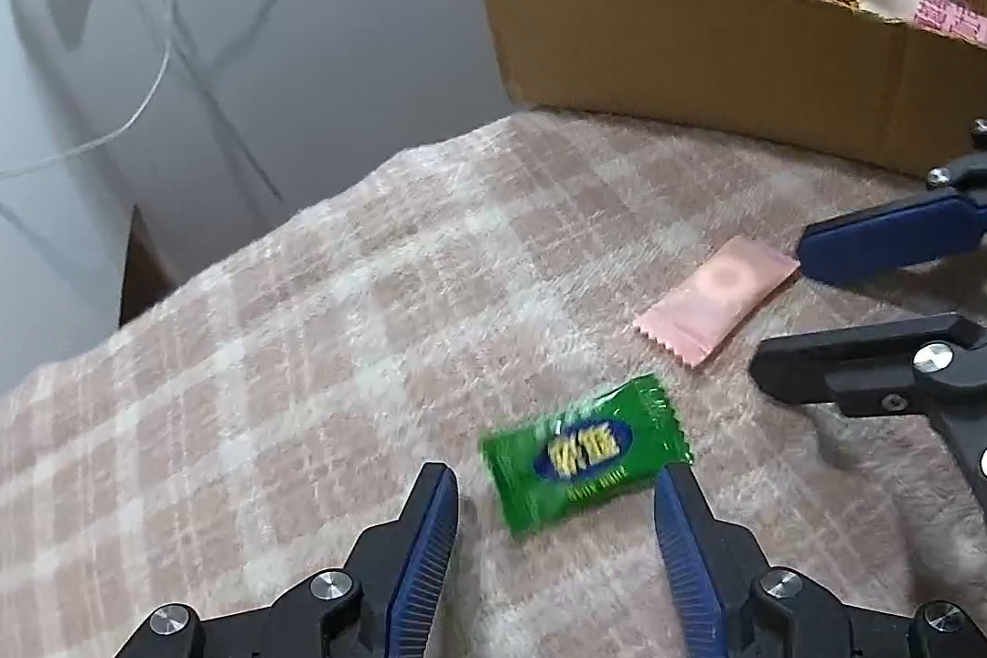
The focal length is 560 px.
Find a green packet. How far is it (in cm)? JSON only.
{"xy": [584, 453], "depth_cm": 12.5}
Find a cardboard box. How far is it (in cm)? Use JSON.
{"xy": [595, 24], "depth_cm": 17.2}
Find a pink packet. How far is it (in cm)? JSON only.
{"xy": [691, 321], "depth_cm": 14.5}
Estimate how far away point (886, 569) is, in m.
0.10
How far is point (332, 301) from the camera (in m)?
0.17
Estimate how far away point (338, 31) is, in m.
0.49
